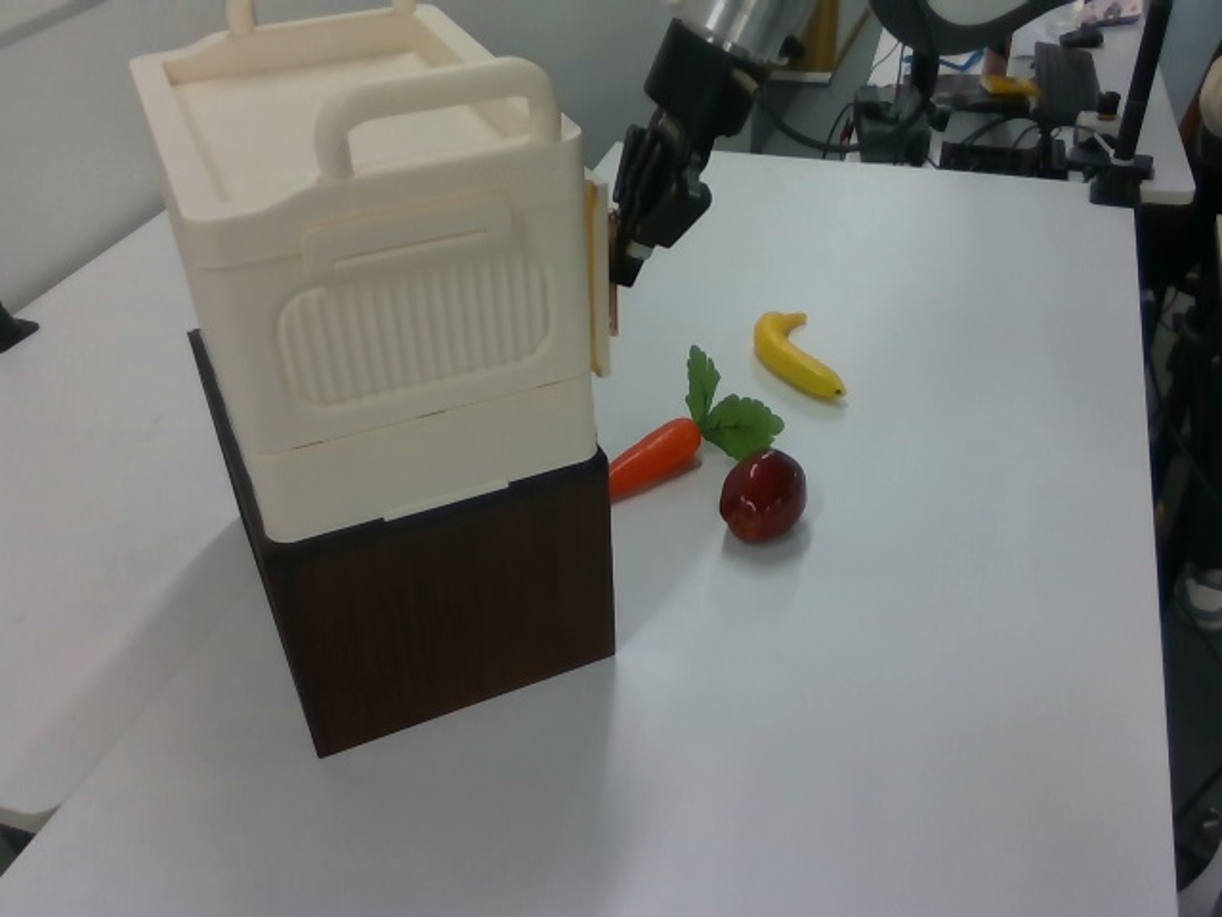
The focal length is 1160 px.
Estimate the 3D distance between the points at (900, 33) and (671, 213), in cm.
18.3
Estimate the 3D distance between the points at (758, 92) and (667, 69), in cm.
6.3
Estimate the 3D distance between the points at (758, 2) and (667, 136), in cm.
11.2
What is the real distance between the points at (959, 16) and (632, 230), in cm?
26.0
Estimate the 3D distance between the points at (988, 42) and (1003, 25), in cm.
1.3
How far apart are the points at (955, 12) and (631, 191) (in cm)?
26.4
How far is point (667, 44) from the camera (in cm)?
77.0
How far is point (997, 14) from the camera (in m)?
0.653
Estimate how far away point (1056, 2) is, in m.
0.665
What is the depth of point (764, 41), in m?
0.738
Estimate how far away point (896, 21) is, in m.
0.670
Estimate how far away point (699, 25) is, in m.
0.752
